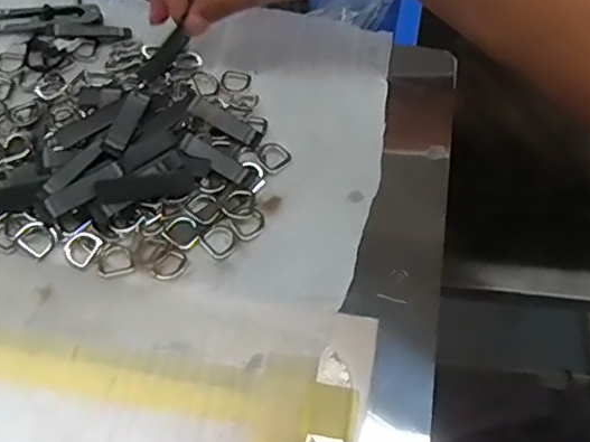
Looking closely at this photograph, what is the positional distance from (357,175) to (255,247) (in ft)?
0.24

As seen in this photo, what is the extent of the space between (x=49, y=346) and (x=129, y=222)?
7.4cm

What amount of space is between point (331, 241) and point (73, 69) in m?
0.20

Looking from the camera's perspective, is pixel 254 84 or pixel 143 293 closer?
pixel 143 293

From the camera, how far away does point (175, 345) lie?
310 millimetres

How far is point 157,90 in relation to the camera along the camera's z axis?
37.9 cm

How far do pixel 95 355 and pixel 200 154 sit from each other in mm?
120

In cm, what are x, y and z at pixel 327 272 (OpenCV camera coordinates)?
(1.7, 2.7, 33.0)

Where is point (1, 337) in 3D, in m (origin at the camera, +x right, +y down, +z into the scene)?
(-0.142, 0.056, 0.308)

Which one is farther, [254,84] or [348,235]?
[254,84]

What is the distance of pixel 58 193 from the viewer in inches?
12.99

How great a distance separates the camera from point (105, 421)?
11.47 inches

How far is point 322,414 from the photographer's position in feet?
0.96

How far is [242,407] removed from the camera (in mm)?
294

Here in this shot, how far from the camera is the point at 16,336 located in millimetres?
309

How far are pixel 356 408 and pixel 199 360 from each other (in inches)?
3.10

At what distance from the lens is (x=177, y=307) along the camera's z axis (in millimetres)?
320

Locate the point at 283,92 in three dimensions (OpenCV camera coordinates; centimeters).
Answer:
(-0.7, -8.0, 38.9)

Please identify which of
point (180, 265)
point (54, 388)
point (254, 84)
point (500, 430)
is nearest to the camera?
point (54, 388)

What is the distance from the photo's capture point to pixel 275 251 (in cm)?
33.7

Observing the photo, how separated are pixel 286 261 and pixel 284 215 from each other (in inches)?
1.10

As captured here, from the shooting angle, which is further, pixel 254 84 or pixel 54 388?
pixel 254 84

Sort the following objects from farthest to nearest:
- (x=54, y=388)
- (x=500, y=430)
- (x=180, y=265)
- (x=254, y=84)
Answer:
(x=500, y=430) → (x=254, y=84) → (x=180, y=265) → (x=54, y=388)
